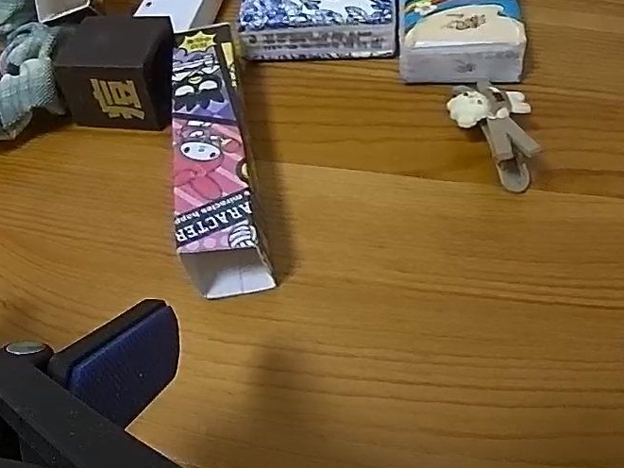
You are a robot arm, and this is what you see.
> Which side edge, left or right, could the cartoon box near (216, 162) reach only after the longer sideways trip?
right
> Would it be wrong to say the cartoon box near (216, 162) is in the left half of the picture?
no
